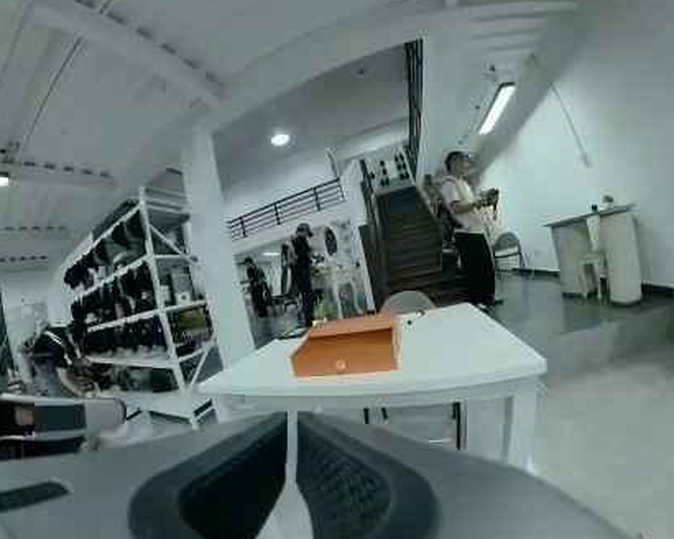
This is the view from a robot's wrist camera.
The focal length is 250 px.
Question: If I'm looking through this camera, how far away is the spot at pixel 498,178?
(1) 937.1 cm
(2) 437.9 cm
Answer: 2

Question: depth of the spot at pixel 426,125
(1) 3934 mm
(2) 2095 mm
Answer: 1

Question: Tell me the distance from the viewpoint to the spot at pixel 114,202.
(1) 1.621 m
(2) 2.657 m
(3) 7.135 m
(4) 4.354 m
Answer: 2

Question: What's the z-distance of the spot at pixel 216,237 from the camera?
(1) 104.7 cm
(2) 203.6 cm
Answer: 2

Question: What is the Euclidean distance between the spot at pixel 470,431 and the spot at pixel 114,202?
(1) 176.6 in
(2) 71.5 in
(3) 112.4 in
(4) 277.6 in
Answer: 1

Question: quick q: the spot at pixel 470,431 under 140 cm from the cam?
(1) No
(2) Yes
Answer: 2

